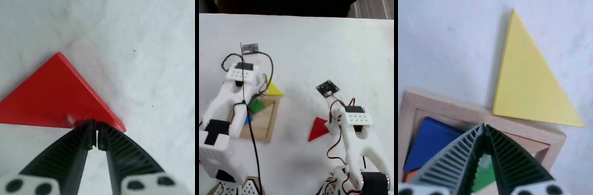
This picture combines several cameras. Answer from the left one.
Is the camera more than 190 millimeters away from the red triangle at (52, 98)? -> no
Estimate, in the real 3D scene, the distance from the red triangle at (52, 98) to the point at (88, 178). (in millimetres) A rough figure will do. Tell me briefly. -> Roughly 74 millimeters.
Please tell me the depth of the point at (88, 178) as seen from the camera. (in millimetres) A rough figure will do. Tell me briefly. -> Approximately 146 millimeters.
